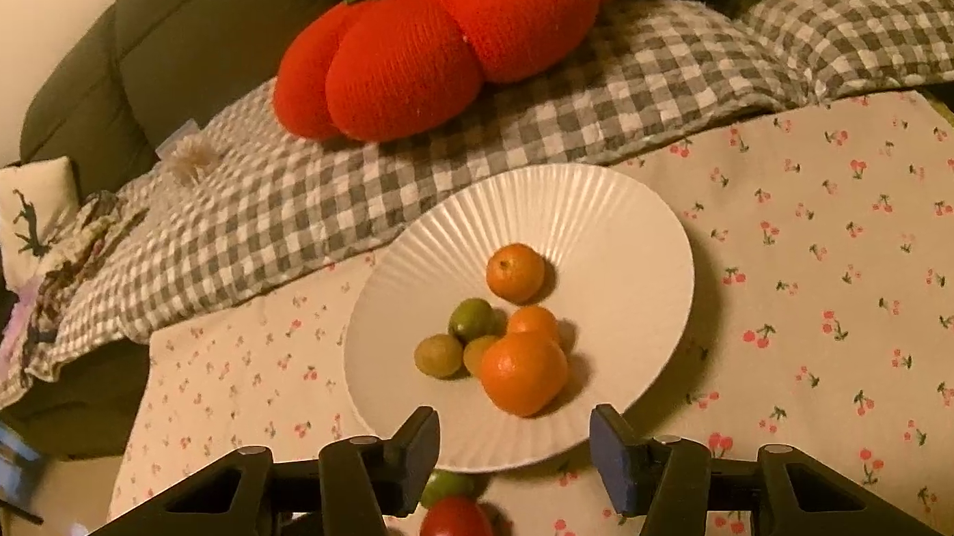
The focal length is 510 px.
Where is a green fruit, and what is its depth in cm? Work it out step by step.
Pixel: (437, 354)
Opposite edges: (413, 356), (461, 356)
Size in the image = 461 - 413 = 48 px
Actual size ~ 2.8 cm
Distance = focal length * actual size / size in the image = 510 * 2.8 / 48 = 29.8 cm
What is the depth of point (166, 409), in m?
0.411
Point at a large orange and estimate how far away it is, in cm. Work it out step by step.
Pixel: (523, 370)
Opposite edges: (491, 401), (554, 341)
Size in the image = sqrt((554 - 491)**2 + (401 - 341)**2) = 87 px
Actual size ~ 4.1 cm
Distance = focal length * actual size / size in the image = 510 * 4.1 / 87 = 24.0 cm
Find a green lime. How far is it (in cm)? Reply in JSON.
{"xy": [444, 484], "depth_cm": 24.4}
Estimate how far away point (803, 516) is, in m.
0.062
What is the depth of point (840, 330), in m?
0.228
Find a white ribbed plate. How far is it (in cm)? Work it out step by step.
Pixel: (618, 252)
Opposite edges: (369, 427), (667, 207)
Size in the image = sqrt((667 - 369)**2 + (427 - 207)**2) = 370 px
Actual size ~ 20.4 cm
Distance = focal length * actual size / size in the image = 510 * 20.4 / 370 = 28.1 cm
